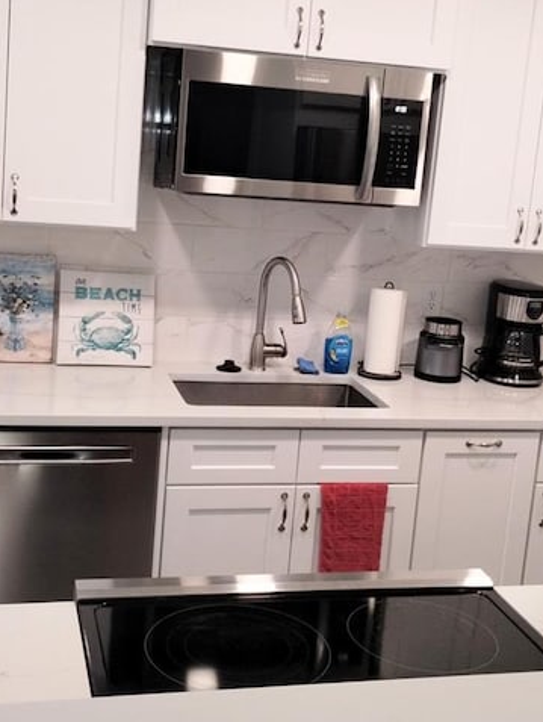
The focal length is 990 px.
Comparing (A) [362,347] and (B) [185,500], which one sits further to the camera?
(A) [362,347]

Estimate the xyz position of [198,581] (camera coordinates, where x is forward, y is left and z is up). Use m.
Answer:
(1.66, 0.12, -0.37)

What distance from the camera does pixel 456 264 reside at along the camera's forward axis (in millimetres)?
3590

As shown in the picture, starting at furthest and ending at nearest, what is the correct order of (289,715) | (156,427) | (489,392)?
(489,392), (156,427), (289,715)

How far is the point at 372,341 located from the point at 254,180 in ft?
2.41

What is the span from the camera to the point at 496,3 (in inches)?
122

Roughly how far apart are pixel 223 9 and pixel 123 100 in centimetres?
39

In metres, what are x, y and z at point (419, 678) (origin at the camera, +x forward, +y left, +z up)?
(1.30, -0.19, -0.41)

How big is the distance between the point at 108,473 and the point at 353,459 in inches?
28.9

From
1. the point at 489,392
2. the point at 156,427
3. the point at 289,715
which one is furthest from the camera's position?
the point at 489,392

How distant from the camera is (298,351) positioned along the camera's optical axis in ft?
11.5

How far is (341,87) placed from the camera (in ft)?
9.76

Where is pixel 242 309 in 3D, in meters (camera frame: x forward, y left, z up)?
(3.43, 0.10, 0.18)

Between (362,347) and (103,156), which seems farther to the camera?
(362,347)

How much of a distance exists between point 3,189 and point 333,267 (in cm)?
120

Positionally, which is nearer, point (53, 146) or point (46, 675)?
point (46, 675)

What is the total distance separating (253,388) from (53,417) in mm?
831

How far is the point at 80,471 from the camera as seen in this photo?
9.02 ft

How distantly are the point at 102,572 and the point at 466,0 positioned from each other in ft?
6.76

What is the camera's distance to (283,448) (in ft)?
9.56

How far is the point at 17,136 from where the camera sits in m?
2.82

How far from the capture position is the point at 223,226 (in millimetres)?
3356

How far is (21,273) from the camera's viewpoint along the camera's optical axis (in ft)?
10.3
